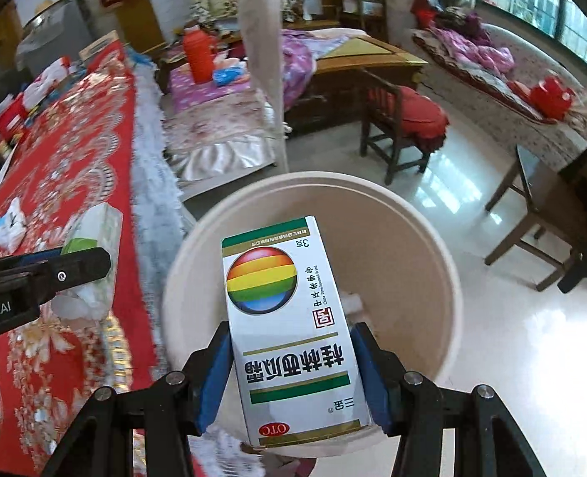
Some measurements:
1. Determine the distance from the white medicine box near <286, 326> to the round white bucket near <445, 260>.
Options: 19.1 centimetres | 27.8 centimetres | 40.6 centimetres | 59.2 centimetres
19.1 centimetres
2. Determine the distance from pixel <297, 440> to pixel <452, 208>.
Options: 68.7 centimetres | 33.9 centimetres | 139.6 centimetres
139.6 centimetres
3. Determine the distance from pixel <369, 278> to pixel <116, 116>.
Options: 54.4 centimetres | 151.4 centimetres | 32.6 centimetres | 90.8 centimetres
54.4 centimetres
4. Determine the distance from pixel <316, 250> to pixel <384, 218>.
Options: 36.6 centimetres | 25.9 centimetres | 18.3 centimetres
18.3 centimetres
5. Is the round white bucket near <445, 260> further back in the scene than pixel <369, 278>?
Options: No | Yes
No
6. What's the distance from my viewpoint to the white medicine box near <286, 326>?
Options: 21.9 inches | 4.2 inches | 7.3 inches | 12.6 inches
4.2 inches
